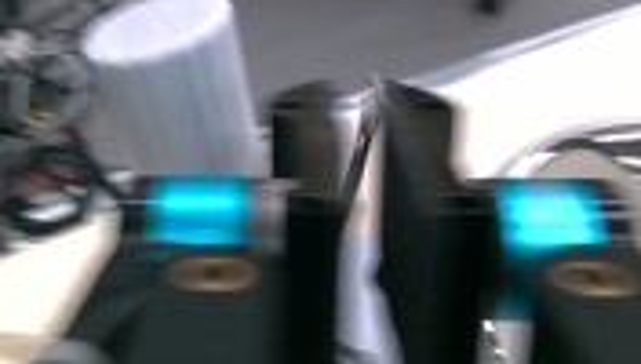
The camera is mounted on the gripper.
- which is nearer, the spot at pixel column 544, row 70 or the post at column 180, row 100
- the post at column 180, row 100
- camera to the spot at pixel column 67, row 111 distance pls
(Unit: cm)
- roughly 129.4 centimetres
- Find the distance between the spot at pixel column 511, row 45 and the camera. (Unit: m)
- roughly 1.399 metres
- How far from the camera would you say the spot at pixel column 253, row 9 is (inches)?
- roughly 58.0 inches
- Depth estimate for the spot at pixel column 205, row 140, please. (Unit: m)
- roughly 0.086 metres
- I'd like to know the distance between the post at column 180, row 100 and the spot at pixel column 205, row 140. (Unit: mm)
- roughly 13 millimetres
